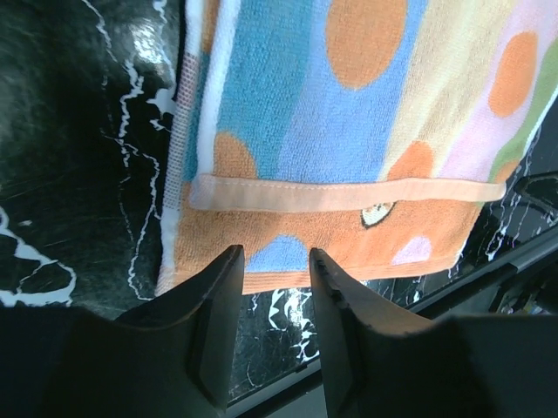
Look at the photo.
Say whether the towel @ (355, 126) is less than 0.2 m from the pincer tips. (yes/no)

Yes

